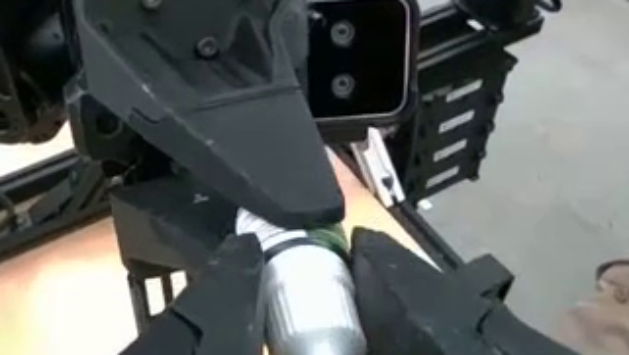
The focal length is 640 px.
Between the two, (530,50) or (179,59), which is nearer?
(179,59)

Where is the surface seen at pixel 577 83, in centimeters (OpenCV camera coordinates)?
(67.5, -24.7, 171.4)

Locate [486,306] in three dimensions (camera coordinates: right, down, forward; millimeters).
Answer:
(20, 15, 79)

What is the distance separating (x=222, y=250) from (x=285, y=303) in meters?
0.012

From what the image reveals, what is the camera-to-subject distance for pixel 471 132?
0.696 meters

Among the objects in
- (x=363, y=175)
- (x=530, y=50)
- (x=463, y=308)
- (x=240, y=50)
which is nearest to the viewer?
(x=463, y=308)

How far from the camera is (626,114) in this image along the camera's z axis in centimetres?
163.6

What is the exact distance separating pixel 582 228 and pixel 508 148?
9.99 inches

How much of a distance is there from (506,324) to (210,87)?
0.074 m

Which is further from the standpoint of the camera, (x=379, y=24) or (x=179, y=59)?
(x=379, y=24)

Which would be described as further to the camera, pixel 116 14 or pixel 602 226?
pixel 602 226

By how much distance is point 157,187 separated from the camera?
155 millimetres

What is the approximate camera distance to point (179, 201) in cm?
14.6

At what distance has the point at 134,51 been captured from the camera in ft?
0.417

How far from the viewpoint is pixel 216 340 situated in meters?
0.068

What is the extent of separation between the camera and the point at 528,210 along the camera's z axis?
1.435m

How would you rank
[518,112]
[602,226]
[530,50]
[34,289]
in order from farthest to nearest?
1. [530,50]
2. [518,112]
3. [602,226]
4. [34,289]

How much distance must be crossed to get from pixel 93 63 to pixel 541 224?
1389 mm

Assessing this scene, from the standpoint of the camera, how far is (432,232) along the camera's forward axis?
494 millimetres

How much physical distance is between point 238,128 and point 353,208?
15.74 inches

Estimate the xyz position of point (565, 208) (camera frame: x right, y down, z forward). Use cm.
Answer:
(53.6, 6.5, 144.2)

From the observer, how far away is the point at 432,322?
73mm

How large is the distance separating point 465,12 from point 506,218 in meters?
0.852
